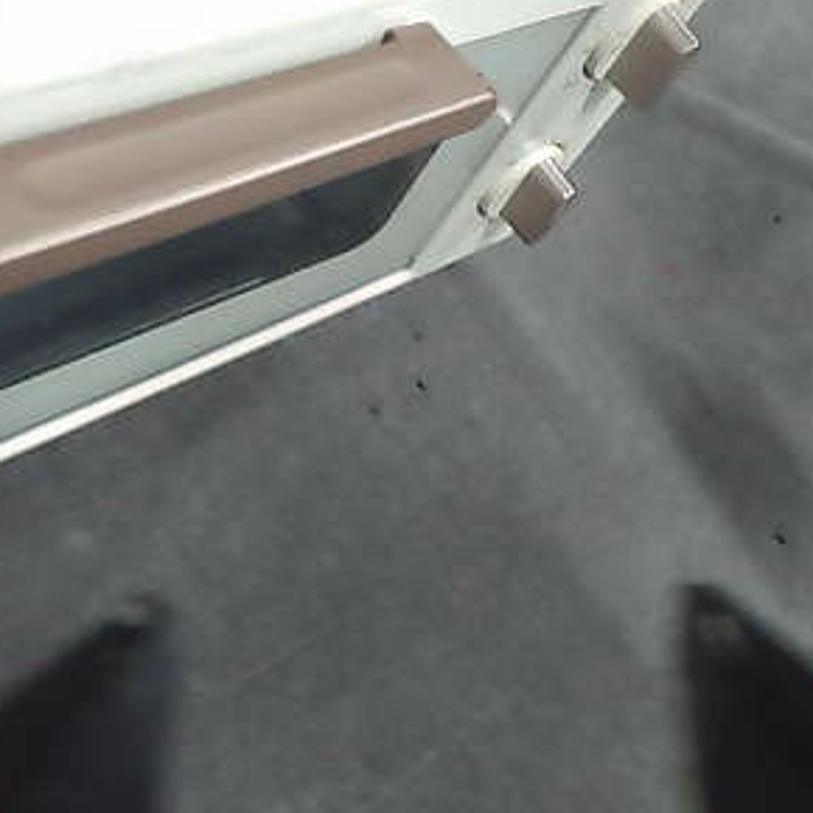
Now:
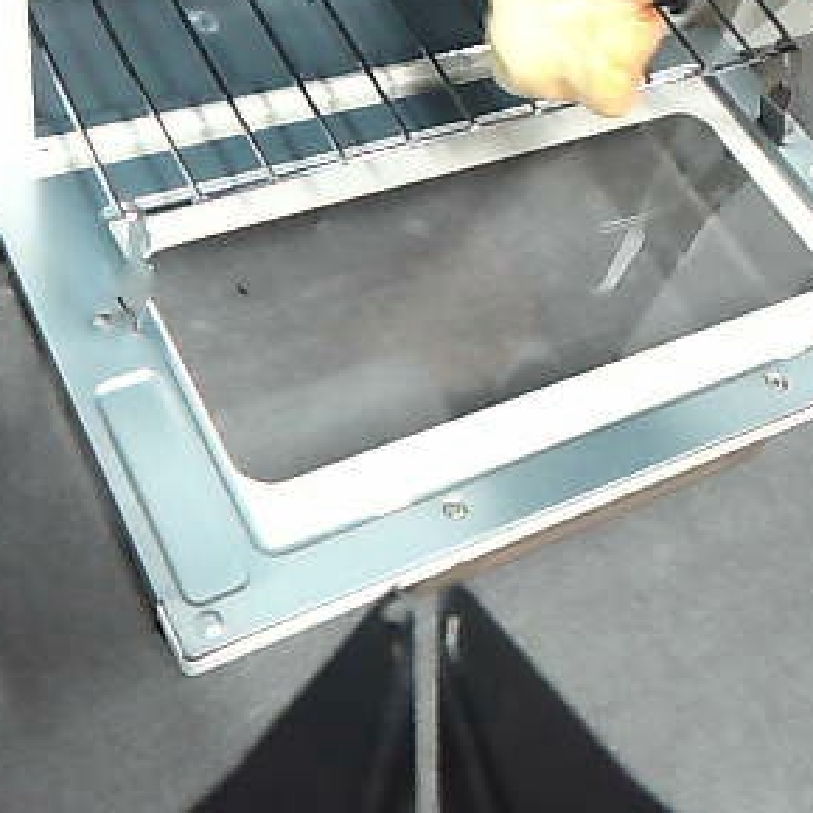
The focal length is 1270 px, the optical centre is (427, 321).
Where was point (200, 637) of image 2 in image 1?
out of view
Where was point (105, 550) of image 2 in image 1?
out of view
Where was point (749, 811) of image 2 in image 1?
out of view
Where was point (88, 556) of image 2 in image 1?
out of view
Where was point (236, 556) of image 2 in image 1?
out of view
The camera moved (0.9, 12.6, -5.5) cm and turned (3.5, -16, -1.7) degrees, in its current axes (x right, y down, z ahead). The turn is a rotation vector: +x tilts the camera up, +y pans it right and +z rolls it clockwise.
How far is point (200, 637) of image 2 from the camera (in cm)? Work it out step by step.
Same point in image 1: out of view, so can't triangulate
Depth by eye: about 32.1 cm
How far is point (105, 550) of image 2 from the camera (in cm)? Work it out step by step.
Same point in image 1: out of view, so can't triangulate
Depth by eye: about 36.3 cm
